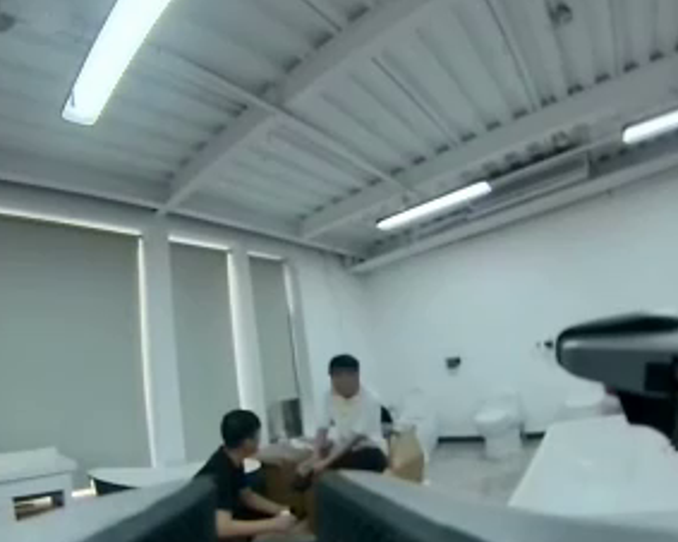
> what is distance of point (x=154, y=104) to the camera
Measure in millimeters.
1920mm
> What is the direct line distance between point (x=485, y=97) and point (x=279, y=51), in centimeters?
158.7cm
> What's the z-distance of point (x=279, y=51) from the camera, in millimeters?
1844mm
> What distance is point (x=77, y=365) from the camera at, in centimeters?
208.4cm
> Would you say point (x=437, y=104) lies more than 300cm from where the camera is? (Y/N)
N
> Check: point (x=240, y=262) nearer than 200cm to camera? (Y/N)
N
